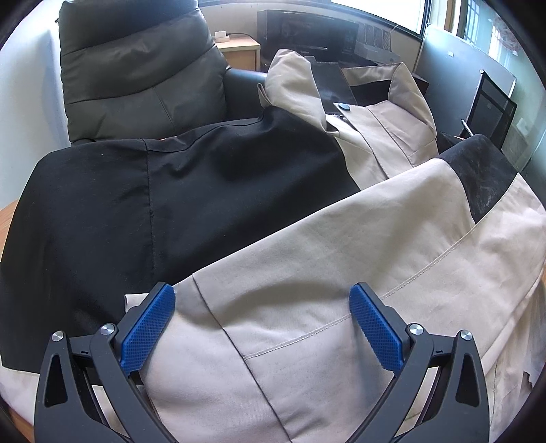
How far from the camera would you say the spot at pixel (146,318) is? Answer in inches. 3.1 in
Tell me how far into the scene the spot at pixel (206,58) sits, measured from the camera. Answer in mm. 582 mm
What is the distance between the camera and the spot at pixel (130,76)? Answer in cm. 46.1 cm
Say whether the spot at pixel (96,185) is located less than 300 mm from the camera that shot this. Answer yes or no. yes
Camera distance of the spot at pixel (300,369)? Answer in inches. 3.5 in
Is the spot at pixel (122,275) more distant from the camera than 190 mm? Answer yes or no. no
